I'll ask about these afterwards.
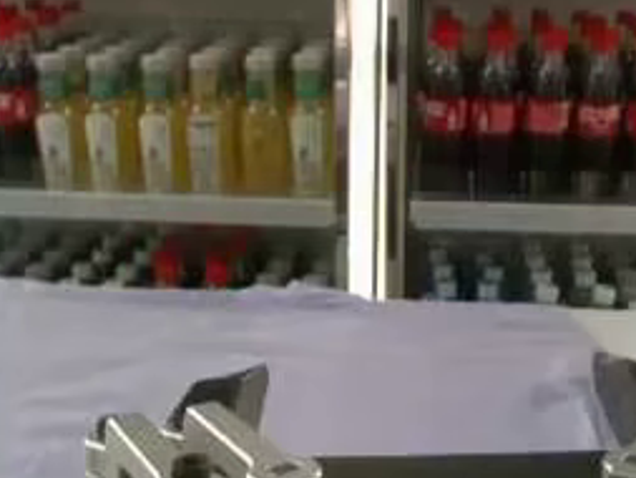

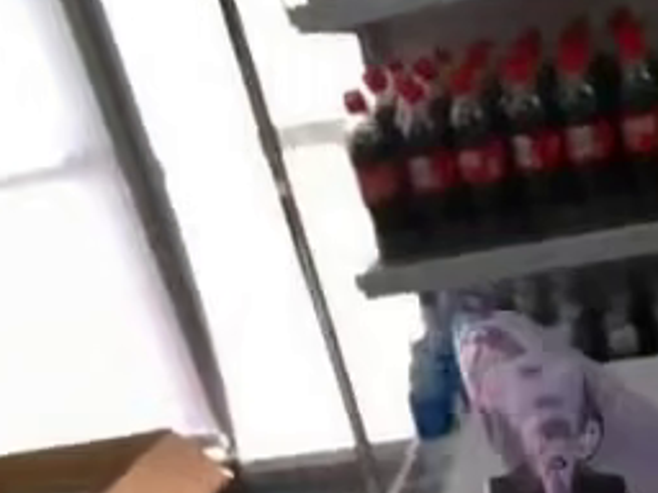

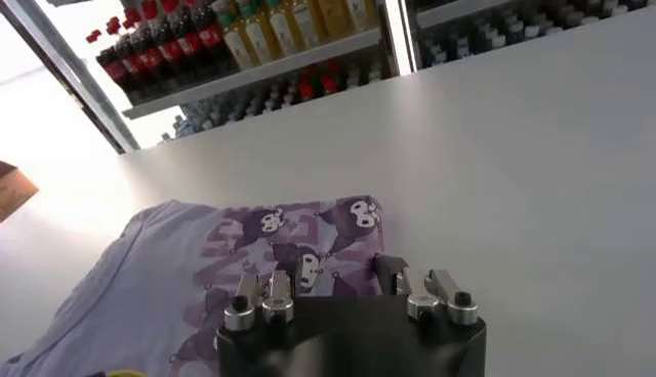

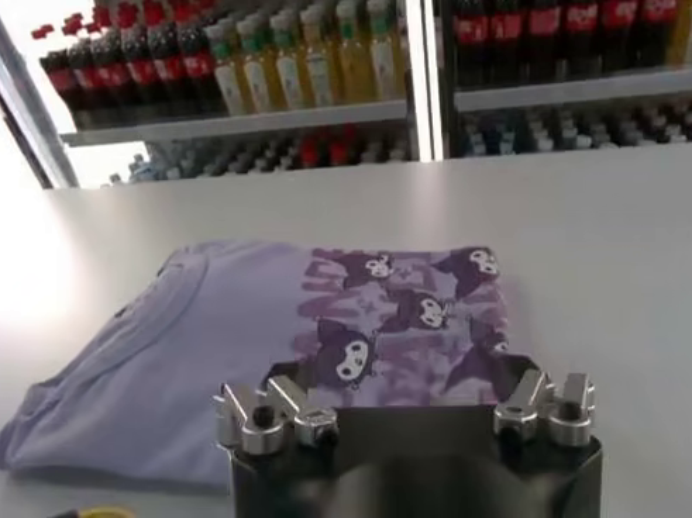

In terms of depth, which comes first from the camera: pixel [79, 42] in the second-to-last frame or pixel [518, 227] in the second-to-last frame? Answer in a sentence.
Pixel [518, 227] in the second-to-last frame is closer to the camera.
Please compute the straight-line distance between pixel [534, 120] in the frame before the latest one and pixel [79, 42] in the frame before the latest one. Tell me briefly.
~2.06 m
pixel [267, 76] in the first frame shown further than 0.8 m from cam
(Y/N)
Y.
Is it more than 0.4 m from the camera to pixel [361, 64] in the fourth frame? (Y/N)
Y.
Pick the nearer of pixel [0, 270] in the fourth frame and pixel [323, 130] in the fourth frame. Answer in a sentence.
The closer one is pixel [0, 270] in the fourth frame.
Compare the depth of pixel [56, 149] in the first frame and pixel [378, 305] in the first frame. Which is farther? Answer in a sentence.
Pixel [56, 149] in the first frame is further.
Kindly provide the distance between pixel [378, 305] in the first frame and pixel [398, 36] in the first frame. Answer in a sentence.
That's roughly 0.50 m.
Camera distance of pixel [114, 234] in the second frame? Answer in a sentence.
It's 2.09 m away.
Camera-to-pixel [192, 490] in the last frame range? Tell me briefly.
Around 0.25 m.
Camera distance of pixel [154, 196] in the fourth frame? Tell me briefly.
0.59 m.
